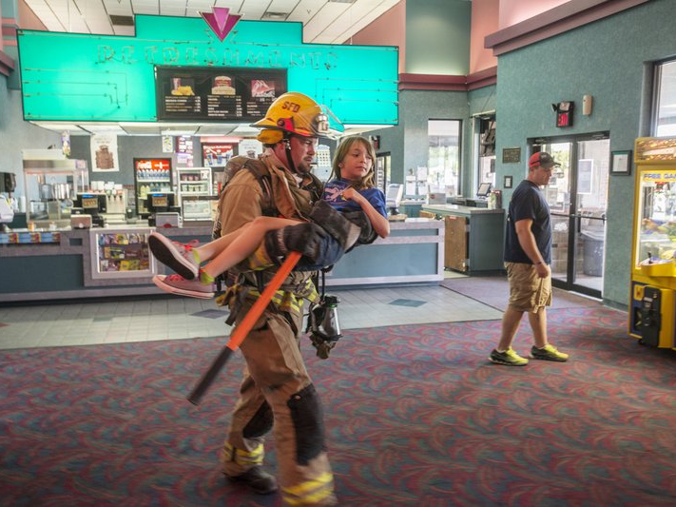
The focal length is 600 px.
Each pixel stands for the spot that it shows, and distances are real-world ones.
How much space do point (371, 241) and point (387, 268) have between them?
546 cm

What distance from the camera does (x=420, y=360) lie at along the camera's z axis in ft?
16.3

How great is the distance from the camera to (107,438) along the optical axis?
11.4 ft

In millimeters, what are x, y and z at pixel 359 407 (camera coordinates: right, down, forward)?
(143, 1008, 3944)

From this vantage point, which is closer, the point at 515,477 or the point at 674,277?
the point at 515,477

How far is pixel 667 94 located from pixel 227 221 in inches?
225

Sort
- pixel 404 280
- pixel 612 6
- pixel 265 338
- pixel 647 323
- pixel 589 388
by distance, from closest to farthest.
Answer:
1. pixel 265 338
2. pixel 589 388
3. pixel 647 323
4. pixel 612 6
5. pixel 404 280

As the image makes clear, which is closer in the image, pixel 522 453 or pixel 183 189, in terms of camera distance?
pixel 522 453

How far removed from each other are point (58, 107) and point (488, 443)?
7.11 metres

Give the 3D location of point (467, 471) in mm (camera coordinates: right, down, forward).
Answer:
(663, 1117, 3097)

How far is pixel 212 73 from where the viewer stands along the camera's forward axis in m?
8.13

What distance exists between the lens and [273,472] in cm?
306

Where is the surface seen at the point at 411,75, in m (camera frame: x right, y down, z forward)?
(1.42, -3.46, 11.75)

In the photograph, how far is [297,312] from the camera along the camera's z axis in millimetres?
2480

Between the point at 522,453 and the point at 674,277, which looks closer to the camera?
the point at 522,453

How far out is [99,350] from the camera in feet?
17.1

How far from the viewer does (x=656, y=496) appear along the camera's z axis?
2.86 metres

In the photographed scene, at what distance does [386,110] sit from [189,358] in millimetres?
5408

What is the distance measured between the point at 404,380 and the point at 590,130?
4471 millimetres

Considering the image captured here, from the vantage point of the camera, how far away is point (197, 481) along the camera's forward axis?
117 inches

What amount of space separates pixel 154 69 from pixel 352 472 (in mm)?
6607

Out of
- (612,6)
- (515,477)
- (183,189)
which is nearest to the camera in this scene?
(515,477)

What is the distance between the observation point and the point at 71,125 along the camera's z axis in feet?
27.7
